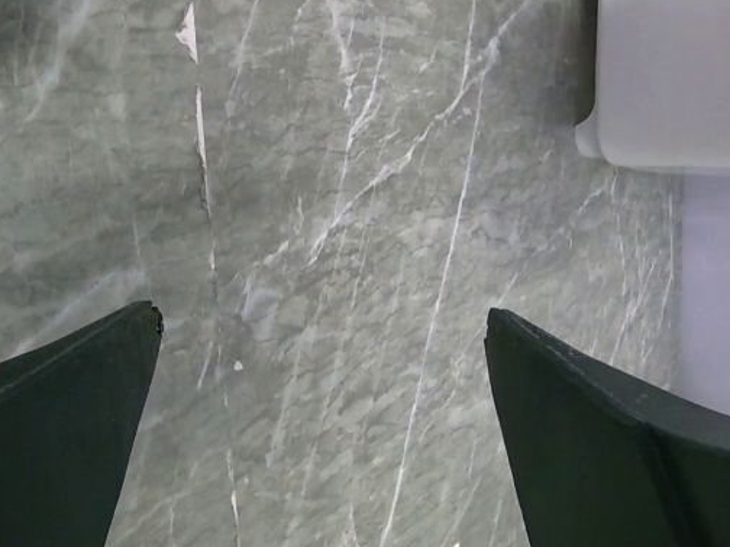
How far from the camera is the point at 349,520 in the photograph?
0.35 meters

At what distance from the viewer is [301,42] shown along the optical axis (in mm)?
293

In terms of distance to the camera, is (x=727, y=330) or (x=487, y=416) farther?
(x=727, y=330)

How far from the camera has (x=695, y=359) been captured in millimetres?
704

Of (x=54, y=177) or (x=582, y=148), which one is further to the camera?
(x=582, y=148)

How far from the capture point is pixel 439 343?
39.1 cm

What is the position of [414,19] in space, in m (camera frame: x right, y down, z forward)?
(0.031, -0.158, 0.347)

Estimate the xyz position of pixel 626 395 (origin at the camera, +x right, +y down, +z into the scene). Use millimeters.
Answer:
(40, 19, 90)

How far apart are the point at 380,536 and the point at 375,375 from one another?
0.11m

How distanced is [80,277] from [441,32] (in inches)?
10.47

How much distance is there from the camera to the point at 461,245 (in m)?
0.40

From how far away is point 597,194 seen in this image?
523 mm

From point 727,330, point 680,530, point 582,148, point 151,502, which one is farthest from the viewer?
point 727,330

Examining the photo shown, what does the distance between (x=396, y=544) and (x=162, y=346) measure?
0.728 ft

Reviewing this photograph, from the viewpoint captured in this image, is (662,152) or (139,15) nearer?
(139,15)

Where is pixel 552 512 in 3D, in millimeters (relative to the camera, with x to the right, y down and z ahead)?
(34, 43, 105)

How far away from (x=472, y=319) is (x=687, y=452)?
0.35 m

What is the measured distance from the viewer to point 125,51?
23.4 centimetres

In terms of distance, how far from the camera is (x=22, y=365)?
9.6 cm

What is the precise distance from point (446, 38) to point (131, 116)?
0.722 feet

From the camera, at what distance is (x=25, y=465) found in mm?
87

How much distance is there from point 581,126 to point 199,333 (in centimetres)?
37.2

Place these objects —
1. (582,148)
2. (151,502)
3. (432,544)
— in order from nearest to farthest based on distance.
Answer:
(151,502) → (432,544) → (582,148)
